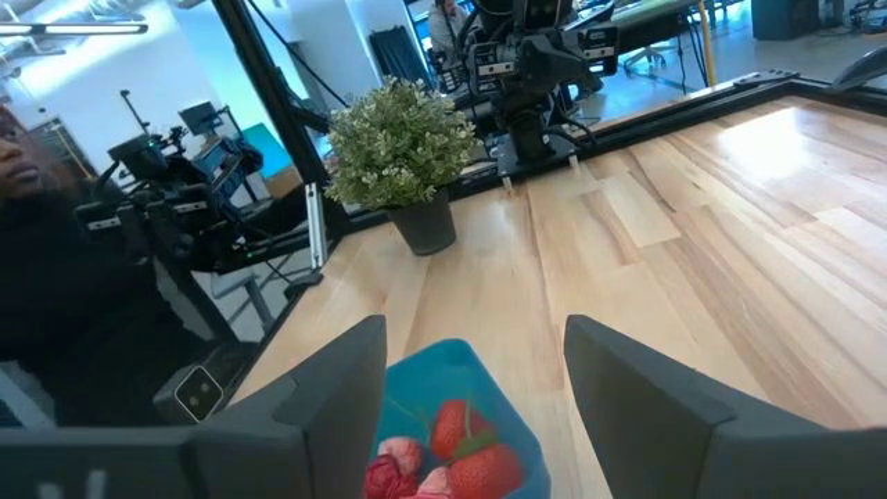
gap between jaw tips and the tupperware seen at column 444, row 402, in m? 0.199 m
